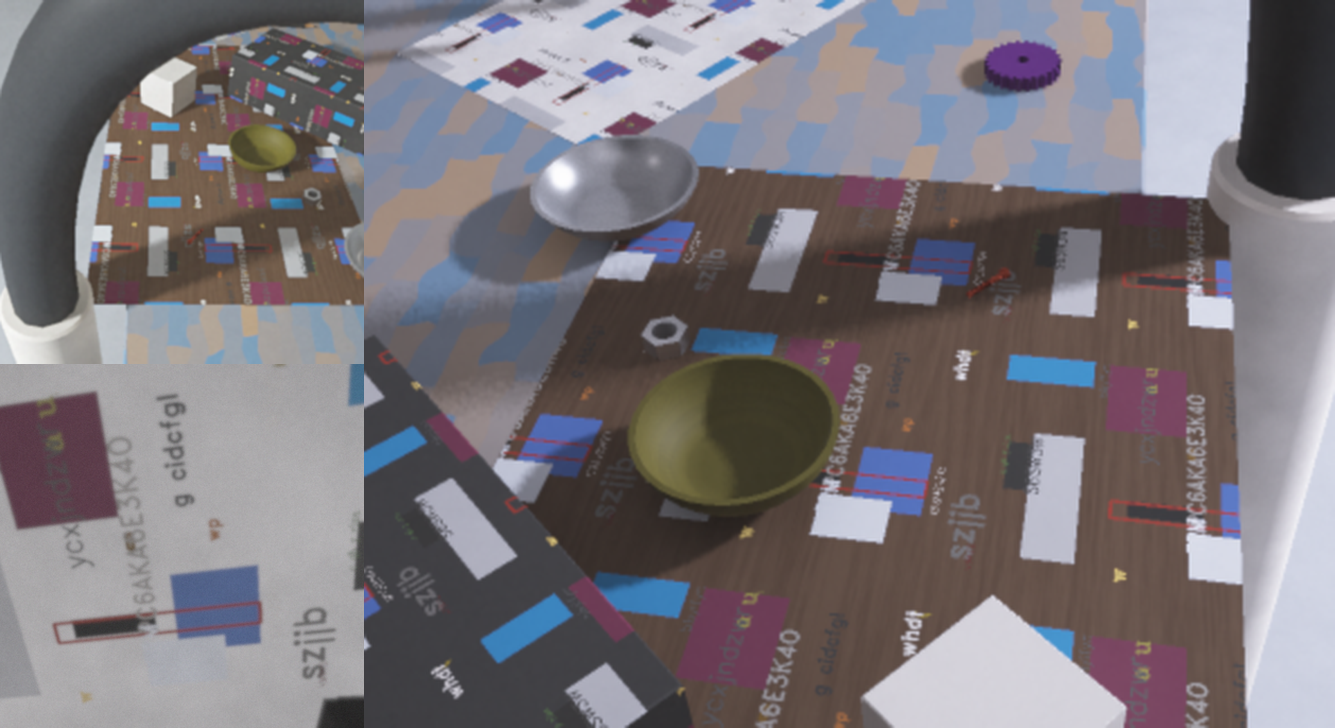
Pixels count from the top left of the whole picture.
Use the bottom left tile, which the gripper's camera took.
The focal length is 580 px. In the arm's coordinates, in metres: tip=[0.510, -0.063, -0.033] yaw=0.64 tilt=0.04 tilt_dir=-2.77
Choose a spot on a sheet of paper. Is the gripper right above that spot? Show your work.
Sheet of paper: at (102, 549)
Going straight down, the gripper lands at: (120, 549)
Gap right in the image ≈ -0.005 m
Gap up in the image ≈ 0.000 m
Image right, in the arm's axes = (cos(yaw), sin(yaw)) = (cos(0.64), sin(0.64)) = (0.802, 0.597)
Image up, in the arm's axes = (-sin(yaw), cos(yaw)) = (-0.597, 0.802)
Move = gap right × image right + gap up × image up = -0.005 × (0.802, 0.597) + 0.000 × (-0.597, 0.802) = (-0.004, -0.003) m
Target = tip + move = (0.510, -0.063) + (-0.004, -0.003) = (0.506, -0.066) m
Length of the move = √((-0.004)² + (-0.003)²) = 0.005 m
Lined up (within 0.02 m)? 0.005 < 0.02, so yes
